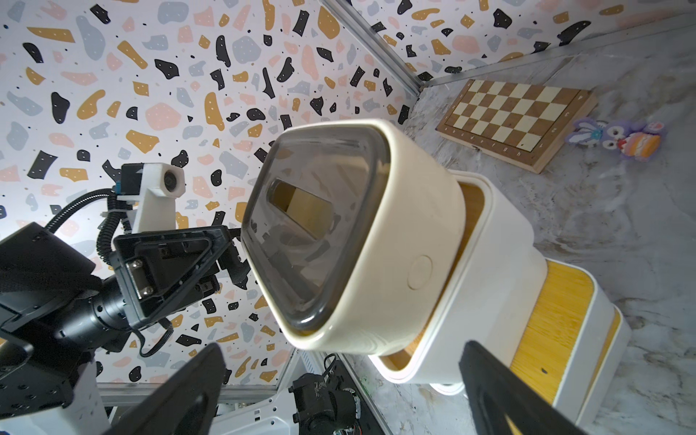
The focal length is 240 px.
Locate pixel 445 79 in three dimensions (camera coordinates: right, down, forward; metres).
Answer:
(0.281, -0.350, 0.665)

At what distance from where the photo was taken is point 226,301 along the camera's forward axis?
670mm

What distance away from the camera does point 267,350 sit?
0.765 m

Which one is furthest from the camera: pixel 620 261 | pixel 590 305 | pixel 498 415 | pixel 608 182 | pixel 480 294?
pixel 608 182

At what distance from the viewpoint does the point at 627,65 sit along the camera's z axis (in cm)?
35.2

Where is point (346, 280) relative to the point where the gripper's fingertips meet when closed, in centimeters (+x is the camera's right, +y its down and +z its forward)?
(0.1, -2.5, 1.0)

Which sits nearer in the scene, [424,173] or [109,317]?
[424,173]

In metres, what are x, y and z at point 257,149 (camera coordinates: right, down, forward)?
(-0.217, -0.158, 0.622)

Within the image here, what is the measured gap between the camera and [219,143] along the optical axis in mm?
582

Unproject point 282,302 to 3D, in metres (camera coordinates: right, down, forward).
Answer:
(-0.033, 0.043, 0.131)

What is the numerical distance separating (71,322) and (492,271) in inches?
13.93

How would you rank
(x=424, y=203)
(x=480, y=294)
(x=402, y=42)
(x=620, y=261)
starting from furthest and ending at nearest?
(x=402, y=42)
(x=620, y=261)
(x=480, y=294)
(x=424, y=203)

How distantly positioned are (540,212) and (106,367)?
956mm

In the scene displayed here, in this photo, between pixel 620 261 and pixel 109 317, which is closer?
pixel 109 317

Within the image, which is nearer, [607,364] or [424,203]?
[424,203]

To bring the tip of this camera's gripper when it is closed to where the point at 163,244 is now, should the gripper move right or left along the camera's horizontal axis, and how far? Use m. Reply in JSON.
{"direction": "left", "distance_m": 0.141}

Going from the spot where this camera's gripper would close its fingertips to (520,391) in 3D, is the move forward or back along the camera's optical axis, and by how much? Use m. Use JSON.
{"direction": "back", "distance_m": 0.027}

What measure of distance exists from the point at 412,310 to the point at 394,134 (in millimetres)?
80

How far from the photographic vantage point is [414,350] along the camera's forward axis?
5.36 inches

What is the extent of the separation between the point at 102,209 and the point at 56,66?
0.251 metres

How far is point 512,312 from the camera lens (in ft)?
0.570

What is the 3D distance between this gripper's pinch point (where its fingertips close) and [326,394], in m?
0.496

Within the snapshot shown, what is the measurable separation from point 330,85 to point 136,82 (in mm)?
427

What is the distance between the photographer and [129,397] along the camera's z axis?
1.941 ft

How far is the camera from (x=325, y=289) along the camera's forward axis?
109 millimetres

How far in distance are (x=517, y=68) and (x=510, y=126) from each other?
15.8cm

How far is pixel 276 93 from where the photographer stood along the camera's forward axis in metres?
0.607
